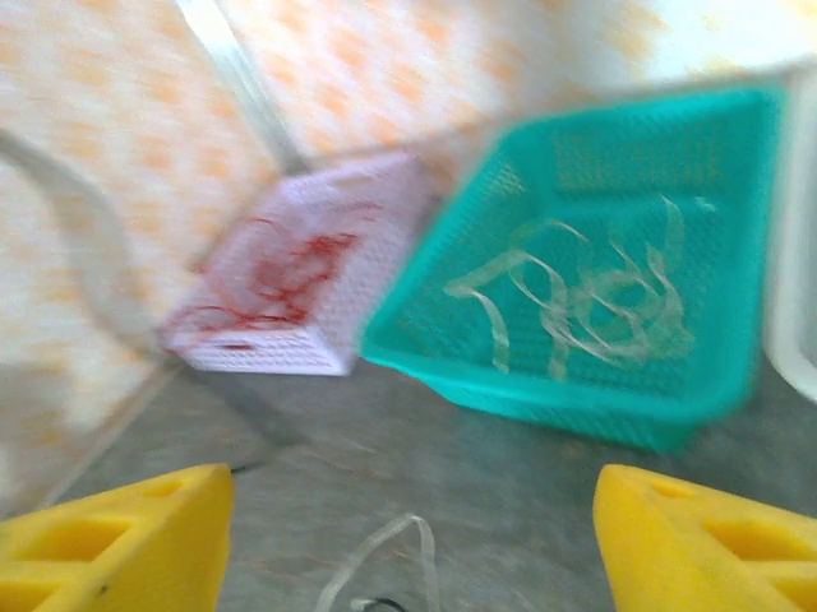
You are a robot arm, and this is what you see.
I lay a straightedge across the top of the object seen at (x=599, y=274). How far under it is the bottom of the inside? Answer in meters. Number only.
0.099
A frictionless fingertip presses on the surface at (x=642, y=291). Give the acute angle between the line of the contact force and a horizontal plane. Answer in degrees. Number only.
88
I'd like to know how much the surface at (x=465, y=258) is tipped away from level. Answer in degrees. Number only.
77
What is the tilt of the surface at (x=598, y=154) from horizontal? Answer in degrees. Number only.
86
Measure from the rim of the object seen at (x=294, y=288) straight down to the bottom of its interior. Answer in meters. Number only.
0.076
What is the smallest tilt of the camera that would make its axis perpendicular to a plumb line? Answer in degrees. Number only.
37
